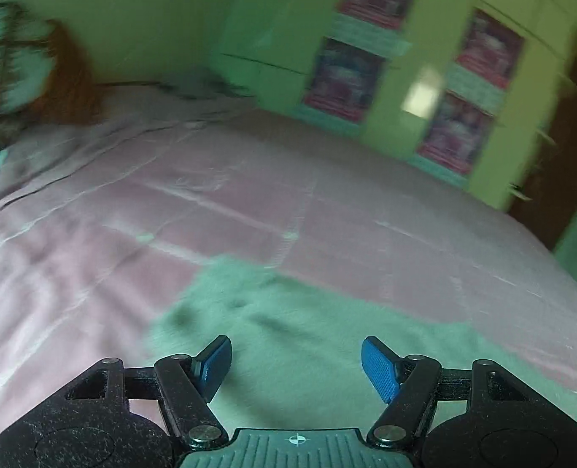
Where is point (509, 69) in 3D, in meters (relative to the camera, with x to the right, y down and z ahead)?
(1.457, -1.157, 1.521)

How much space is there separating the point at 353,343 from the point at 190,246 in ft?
0.726

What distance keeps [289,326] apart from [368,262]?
255 millimetres

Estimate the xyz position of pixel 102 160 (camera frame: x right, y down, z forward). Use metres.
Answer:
(-0.352, -0.147, 0.516)

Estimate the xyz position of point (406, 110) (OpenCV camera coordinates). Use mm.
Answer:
(745, -804, 1826)

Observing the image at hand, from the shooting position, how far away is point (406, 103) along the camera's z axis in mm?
1807

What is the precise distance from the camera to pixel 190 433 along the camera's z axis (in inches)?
2.24

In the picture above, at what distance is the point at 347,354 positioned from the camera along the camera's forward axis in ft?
0.821

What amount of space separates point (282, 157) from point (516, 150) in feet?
6.400

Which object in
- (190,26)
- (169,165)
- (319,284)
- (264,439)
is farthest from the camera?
(190,26)

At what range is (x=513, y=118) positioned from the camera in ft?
5.469

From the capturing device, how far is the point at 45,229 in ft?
1.015

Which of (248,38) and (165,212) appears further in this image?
(248,38)

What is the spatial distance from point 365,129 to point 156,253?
6.083 ft

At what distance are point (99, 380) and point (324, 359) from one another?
19.2cm

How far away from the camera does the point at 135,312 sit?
25.5 centimetres

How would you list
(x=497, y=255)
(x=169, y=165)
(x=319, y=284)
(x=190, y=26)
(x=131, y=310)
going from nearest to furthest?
(x=131, y=310) < (x=319, y=284) < (x=169, y=165) < (x=497, y=255) < (x=190, y=26)

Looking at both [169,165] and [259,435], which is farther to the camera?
[169,165]

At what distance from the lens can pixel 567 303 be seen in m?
0.590

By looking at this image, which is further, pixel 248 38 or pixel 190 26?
pixel 248 38

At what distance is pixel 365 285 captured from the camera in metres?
0.415

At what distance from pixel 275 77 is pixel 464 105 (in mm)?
1240

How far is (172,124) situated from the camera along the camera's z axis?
74.3cm
